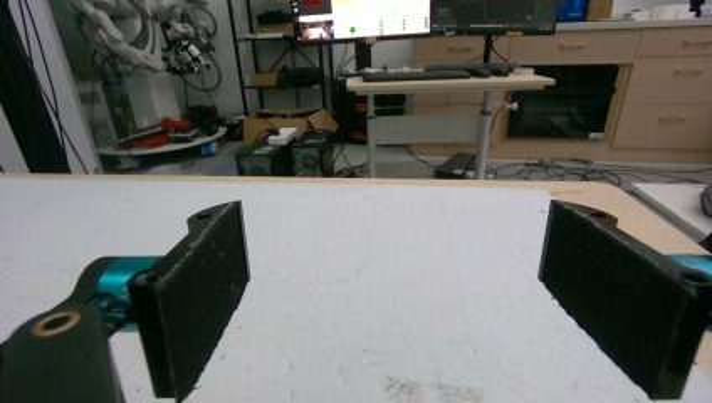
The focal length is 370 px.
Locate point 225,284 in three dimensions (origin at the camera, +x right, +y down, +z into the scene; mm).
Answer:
(-31, 20, 88)

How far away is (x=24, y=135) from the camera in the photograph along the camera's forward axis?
3.960ft

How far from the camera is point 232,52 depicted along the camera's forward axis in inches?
130.94

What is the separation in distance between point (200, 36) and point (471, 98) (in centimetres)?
227.6

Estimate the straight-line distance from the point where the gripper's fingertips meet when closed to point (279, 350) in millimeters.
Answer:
147

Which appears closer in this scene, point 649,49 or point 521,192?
point 521,192

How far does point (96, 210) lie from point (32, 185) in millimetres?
177

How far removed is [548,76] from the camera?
2.460m

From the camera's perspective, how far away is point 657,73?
7.484 ft

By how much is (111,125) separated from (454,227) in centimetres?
307.1

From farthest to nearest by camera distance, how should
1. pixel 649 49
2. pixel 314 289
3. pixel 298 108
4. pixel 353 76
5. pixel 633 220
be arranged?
pixel 298 108
pixel 649 49
pixel 353 76
pixel 633 220
pixel 314 289

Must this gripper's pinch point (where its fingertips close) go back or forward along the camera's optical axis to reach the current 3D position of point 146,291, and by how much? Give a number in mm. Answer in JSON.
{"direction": "back", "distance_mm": 51}

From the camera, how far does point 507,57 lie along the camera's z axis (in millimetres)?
2414

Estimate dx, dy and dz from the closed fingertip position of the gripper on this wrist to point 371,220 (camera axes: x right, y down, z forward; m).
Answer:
(0.008, 0.014, 0.259)

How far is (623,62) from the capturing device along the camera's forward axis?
230.0 cm

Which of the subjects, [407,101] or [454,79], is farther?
[407,101]

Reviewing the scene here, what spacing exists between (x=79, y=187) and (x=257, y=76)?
9.499 feet

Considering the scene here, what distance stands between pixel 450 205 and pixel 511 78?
52.17 inches

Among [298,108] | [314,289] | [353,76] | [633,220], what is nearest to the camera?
[314,289]

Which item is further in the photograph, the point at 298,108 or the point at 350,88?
the point at 298,108

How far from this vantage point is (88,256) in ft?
1.072

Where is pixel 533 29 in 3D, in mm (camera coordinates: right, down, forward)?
(807, -781, 1649)

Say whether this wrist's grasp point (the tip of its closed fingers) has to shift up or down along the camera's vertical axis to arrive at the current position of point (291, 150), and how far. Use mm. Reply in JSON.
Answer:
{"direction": "up", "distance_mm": 257}

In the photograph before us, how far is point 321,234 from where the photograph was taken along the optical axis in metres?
0.348

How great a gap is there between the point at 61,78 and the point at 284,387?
248.0 cm

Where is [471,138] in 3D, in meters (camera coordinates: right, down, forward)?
(0.627, -0.339, 1.983)

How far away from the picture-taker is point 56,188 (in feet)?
1.596
